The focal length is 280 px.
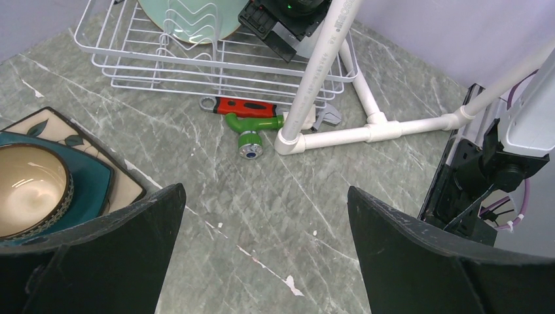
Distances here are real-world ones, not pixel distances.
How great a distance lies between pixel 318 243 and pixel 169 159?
0.262 metres

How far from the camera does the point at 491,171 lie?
1.427 ft

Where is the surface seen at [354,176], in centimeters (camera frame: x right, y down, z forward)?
(13.4, 3.1, 48.8)

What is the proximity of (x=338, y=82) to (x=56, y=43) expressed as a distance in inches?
20.67

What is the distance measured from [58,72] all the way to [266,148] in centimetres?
37.1

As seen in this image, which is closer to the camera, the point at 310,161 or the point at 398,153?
the point at 310,161

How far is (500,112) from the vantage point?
0.629 m

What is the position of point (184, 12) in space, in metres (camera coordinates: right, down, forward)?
(-0.166, -0.262, 0.503)

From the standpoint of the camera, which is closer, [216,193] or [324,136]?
[216,193]

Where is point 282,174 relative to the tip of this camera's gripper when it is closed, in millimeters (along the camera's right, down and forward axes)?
(15, 9, 314)

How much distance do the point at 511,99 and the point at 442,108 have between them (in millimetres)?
172

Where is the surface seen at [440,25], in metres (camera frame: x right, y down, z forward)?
(0.363, -0.294, 0.619)

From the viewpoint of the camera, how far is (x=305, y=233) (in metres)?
0.427

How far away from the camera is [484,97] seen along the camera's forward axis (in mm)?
515

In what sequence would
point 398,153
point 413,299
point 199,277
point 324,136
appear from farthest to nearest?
point 398,153 > point 324,136 > point 199,277 > point 413,299

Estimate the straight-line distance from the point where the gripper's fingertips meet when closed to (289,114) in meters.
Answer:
0.260

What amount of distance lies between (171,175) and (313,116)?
24.8 centimetres

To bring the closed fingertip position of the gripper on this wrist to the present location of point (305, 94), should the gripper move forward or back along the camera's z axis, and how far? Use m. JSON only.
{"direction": "forward", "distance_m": 0.199}

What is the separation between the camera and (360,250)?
0.126m

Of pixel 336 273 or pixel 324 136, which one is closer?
pixel 336 273

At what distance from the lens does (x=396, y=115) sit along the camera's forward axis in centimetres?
57.4

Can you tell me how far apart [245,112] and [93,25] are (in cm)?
33.7

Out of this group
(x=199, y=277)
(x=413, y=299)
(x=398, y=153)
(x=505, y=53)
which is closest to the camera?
(x=413, y=299)

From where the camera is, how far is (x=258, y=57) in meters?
0.569

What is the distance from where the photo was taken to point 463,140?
56.4cm

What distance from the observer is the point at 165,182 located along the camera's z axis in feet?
1.380

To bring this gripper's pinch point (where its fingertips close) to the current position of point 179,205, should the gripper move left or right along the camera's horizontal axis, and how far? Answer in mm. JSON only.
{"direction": "left", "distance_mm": 43}
